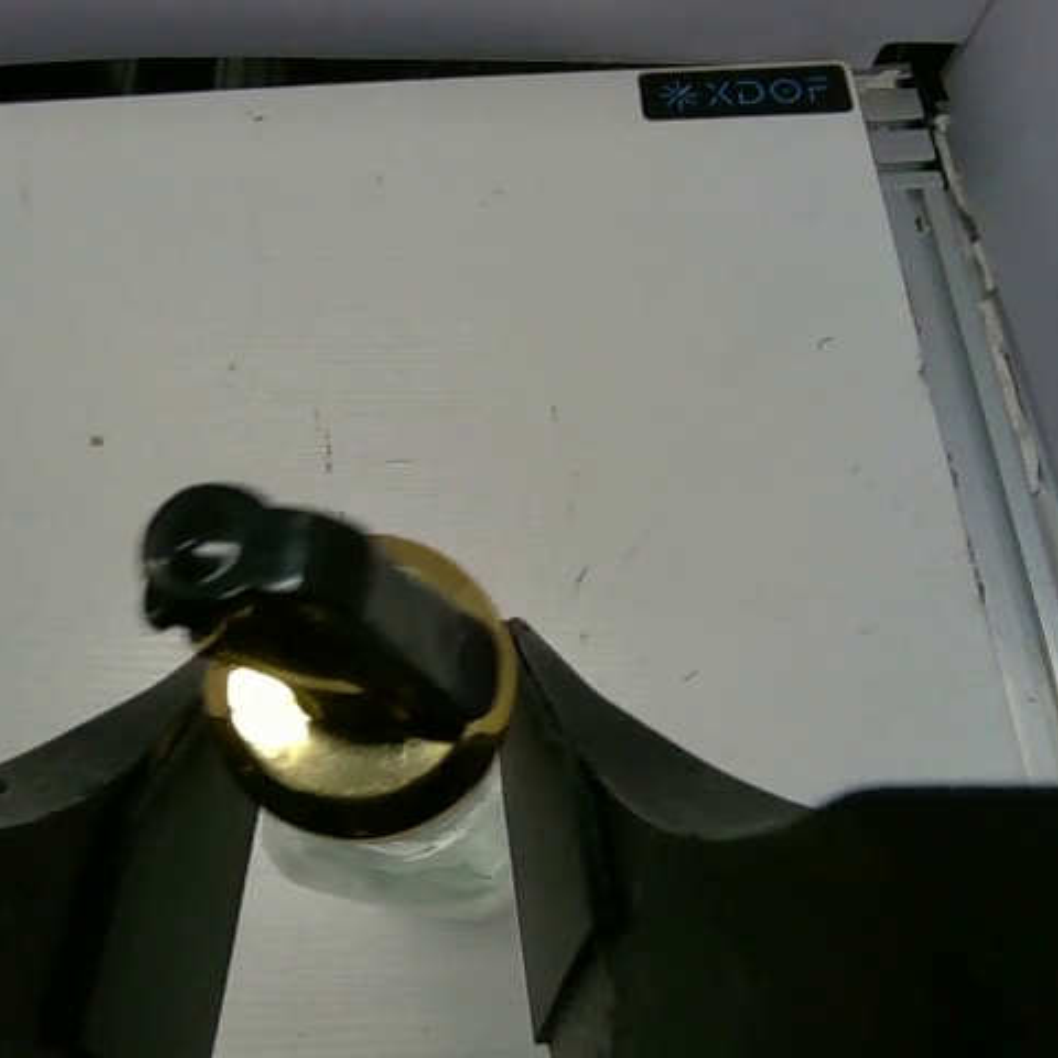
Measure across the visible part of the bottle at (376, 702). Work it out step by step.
Real size: about 3.7 cm
Endpoints: (204, 699), (511, 705)
Size in the image = sqrt((511 - 204)^2 + (705 - 699)^2) = 307 px
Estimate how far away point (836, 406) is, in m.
0.389
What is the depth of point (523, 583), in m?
0.370
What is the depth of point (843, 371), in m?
0.395
